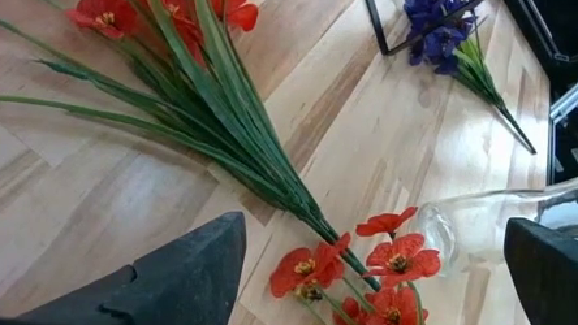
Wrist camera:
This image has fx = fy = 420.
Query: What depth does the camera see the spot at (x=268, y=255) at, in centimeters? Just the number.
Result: 22
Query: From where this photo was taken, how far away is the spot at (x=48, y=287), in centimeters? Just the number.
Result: 16
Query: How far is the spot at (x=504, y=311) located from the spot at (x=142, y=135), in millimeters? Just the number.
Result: 347
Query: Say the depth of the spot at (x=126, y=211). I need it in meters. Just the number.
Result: 0.19
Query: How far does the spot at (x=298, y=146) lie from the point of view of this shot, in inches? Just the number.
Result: 10
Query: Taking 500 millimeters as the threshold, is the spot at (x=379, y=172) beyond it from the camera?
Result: no
